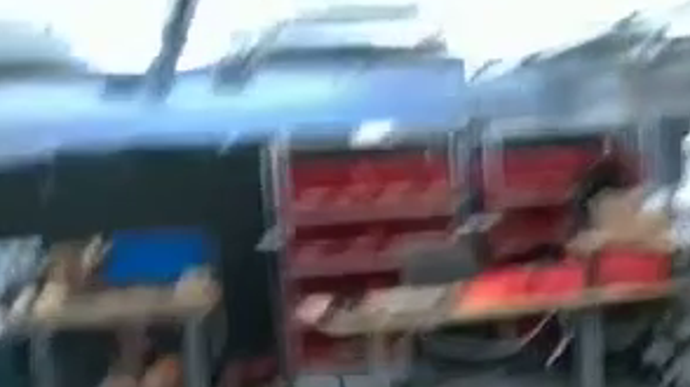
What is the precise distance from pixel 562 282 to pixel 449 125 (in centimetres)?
175.4

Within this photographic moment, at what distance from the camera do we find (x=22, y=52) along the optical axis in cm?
449.7

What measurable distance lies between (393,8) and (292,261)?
1.742 meters

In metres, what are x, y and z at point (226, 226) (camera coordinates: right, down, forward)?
(-0.734, 0.206, 4.607)

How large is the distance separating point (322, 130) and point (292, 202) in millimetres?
644

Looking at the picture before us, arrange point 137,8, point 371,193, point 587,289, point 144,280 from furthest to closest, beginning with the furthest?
point 371,193
point 137,8
point 587,289
point 144,280

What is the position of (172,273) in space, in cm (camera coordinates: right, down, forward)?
(-72.3, 33.4, 309.3)

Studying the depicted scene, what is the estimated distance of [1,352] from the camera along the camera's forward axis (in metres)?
2.525

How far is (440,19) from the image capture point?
5.099 metres

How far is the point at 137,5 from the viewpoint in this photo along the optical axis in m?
4.318

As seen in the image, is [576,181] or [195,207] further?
[576,181]

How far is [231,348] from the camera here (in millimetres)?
4488

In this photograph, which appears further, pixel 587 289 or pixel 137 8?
pixel 137 8

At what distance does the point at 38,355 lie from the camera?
2611 millimetres

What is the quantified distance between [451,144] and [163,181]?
6.053 feet

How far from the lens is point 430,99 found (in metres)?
5.229

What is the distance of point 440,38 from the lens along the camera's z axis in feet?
16.973

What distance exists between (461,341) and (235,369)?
140.3cm

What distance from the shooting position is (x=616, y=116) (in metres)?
5.348

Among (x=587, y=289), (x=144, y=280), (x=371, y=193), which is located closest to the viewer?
(x=144, y=280)

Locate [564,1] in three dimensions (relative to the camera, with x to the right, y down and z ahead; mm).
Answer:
(1365, -1197, 5118)

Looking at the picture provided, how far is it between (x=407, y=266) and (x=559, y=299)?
2.472 feet
